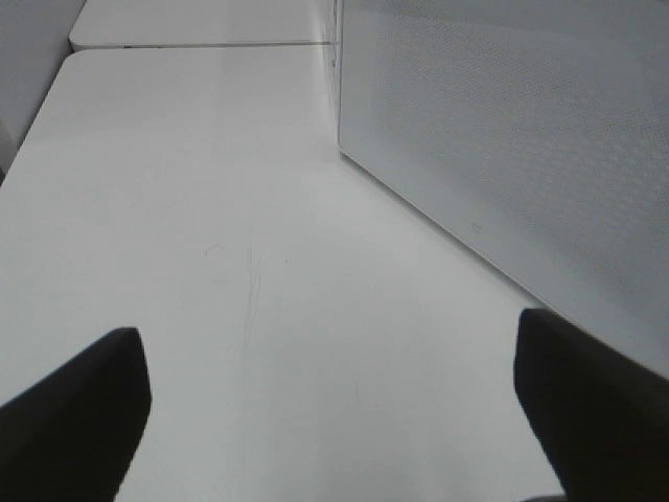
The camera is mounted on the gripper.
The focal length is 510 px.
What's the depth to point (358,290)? Point (358,290) sits about 43.3 centimeters away.
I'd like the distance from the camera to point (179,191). Around 51.1 centimeters.
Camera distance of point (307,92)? Depth: 62.9 centimeters.
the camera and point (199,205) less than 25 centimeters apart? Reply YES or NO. NO
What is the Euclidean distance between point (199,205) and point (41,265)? ~14.2 centimeters
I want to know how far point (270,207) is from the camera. Its depth is about 49.8 centimeters.
